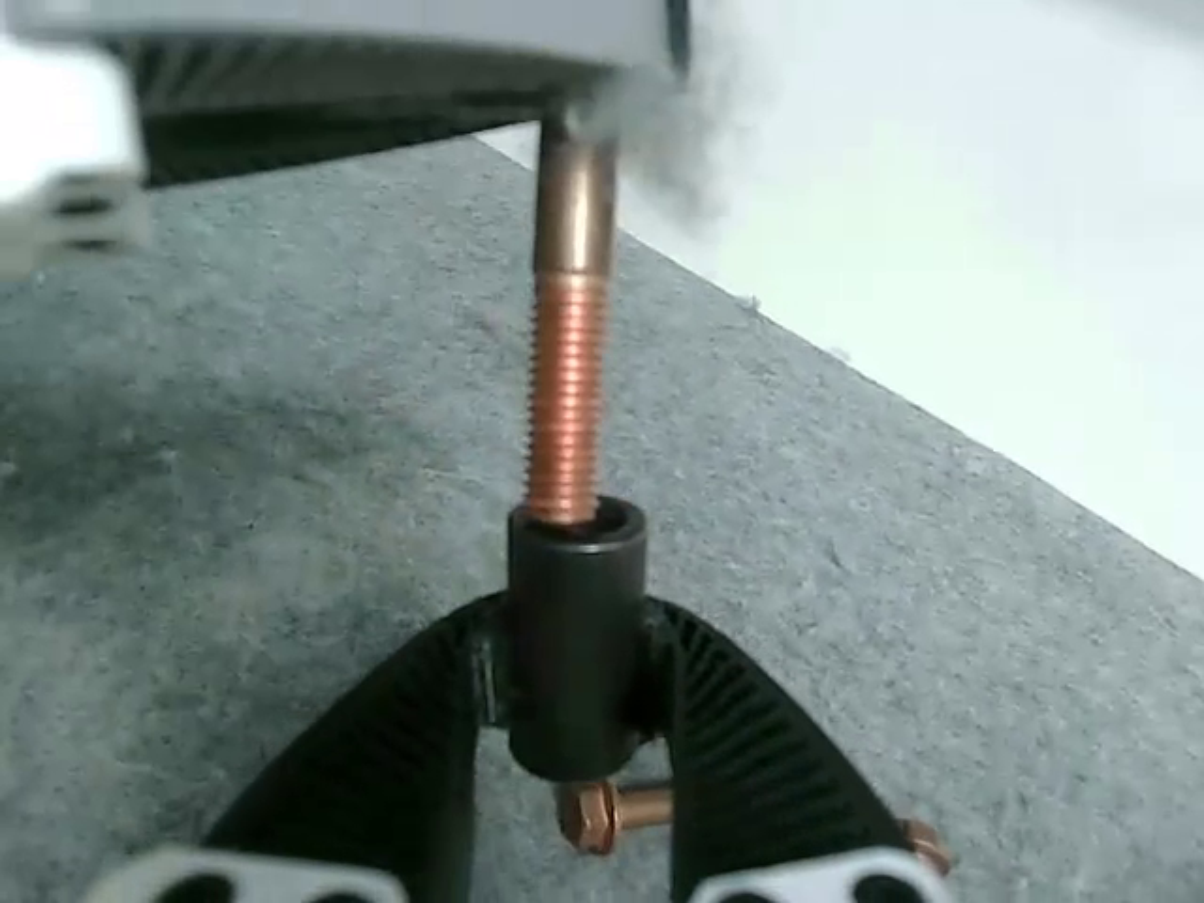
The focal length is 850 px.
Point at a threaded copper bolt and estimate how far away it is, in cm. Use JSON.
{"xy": [574, 205], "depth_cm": 10.8}
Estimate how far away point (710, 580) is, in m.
0.31
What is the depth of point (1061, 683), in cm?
31.9
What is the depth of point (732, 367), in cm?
44.1
